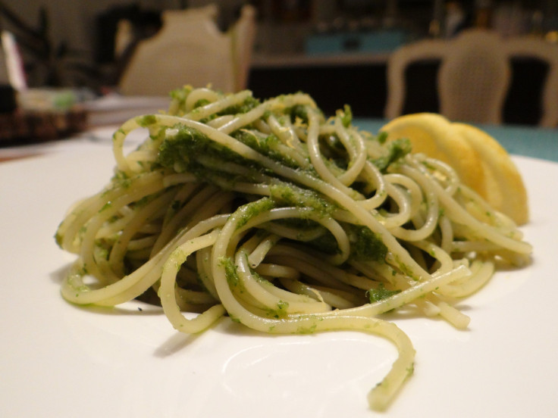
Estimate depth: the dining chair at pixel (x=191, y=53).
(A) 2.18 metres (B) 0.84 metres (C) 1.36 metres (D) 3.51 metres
A
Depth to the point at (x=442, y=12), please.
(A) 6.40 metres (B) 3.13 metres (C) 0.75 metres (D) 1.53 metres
B
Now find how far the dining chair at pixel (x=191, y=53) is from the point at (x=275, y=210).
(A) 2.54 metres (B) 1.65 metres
B
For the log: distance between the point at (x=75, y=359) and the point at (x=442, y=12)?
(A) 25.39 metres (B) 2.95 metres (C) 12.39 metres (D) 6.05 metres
B
